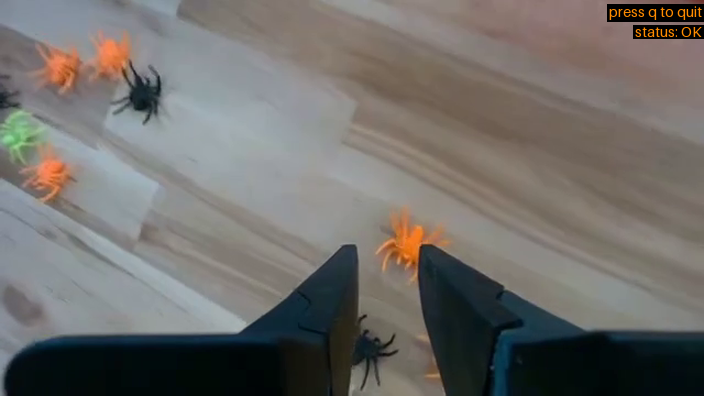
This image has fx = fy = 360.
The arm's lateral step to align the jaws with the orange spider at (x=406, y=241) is 12 millimetres to the right.
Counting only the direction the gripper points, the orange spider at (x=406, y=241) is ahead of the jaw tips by 57 millimetres.
